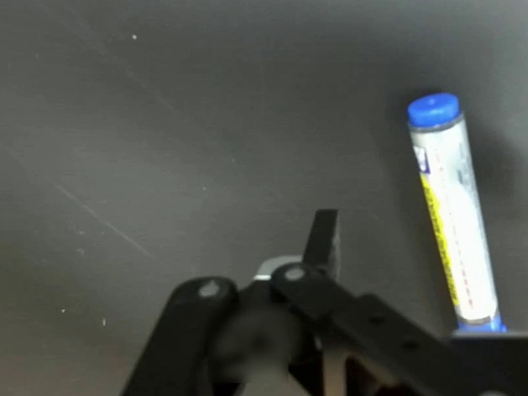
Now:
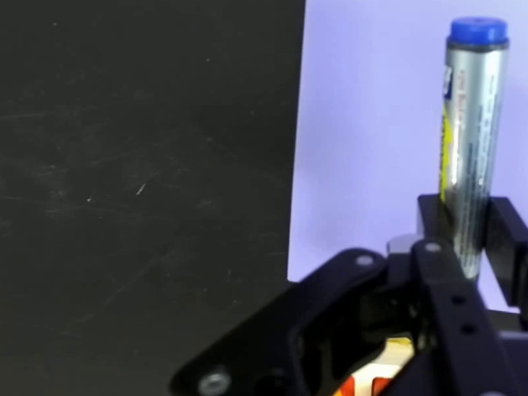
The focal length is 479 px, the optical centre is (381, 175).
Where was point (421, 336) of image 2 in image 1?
on the gripper
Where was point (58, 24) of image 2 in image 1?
out of view
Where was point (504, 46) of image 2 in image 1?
moved
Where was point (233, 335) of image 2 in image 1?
on the gripper
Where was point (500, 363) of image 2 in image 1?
on the gripper
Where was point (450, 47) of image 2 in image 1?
moved
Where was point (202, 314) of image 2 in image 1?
out of view
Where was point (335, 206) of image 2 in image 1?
out of view
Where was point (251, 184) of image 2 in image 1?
out of view
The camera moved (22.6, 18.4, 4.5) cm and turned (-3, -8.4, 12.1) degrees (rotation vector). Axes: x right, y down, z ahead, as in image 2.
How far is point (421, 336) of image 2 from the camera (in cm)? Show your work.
Same point in image 1: it moves with the camera, so can't triangulate
Estimated depth ≈ 10.6 cm
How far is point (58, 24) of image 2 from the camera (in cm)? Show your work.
Same point in image 1: out of view, so can't triangulate
Estimated depth ≈ 20.8 cm
